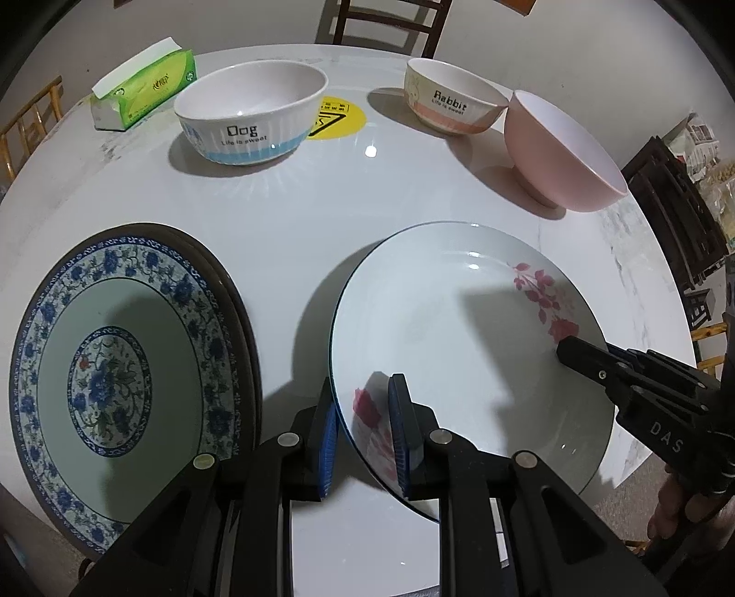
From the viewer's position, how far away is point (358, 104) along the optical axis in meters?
0.248

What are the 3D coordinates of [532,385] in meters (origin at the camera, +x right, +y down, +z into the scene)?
(0.103, 0.045, 0.149)

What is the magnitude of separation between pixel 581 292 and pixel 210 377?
0.949 ft

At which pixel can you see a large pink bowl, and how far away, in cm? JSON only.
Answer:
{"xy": [561, 156], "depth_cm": 15.7}

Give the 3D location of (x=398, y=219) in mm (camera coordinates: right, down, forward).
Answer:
(22, -65, 189)

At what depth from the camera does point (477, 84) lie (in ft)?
0.770

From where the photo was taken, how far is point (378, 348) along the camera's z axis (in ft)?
0.441

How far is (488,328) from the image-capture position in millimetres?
160

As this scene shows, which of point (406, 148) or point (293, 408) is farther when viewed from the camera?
point (406, 148)

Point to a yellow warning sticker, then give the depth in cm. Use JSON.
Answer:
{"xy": [338, 120], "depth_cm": 22.9}

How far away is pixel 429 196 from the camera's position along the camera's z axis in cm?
20.5

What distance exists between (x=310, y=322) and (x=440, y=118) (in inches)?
9.00

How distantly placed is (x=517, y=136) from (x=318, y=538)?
31.5 cm

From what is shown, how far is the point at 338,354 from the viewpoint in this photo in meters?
0.113

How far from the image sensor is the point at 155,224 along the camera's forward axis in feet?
0.417

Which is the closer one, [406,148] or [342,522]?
[342,522]

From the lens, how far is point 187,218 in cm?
16.0

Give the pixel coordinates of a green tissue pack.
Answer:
(143, 87)

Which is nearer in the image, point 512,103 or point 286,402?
point 286,402

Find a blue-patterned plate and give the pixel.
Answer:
(115,358)

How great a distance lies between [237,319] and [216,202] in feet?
0.353
